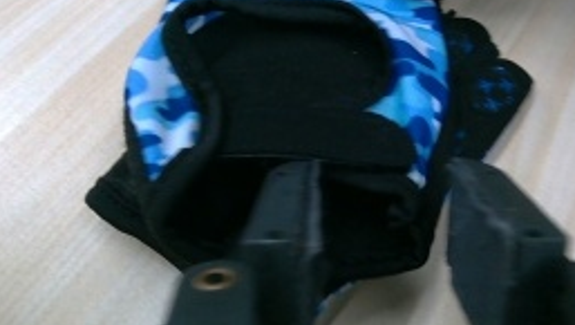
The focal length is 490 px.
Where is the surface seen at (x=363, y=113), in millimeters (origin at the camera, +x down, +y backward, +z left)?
(-10, -100, -16)

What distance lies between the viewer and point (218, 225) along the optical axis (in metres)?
0.10

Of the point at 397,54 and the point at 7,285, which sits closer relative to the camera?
the point at 397,54

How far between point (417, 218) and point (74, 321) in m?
0.09

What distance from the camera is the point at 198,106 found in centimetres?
10.2

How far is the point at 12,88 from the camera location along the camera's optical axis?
0.583ft

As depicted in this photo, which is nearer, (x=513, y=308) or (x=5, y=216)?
(x=513, y=308)

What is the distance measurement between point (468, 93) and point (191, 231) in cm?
8.2

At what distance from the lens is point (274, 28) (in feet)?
0.41

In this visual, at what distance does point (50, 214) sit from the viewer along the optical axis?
0.487 ft

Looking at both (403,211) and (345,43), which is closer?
(403,211)

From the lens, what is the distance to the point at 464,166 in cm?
8.6

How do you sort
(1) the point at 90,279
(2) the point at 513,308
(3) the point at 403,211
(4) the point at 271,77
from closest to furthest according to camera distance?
1. (2) the point at 513,308
2. (3) the point at 403,211
3. (4) the point at 271,77
4. (1) the point at 90,279

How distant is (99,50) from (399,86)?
122mm

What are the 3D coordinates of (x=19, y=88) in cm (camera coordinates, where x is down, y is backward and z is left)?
(-2.5, -17.7, 9.1)

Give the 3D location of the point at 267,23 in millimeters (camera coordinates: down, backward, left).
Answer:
(-35, -123, 5)

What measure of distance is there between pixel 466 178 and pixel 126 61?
136mm

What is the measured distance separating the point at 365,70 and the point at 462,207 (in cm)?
4.7

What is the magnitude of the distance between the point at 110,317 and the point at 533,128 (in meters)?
0.13

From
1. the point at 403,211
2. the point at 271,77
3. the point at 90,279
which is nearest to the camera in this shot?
the point at 403,211

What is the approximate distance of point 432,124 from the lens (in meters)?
0.10

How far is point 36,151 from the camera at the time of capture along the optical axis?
16.2 centimetres

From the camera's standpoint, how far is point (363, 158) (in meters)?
0.09
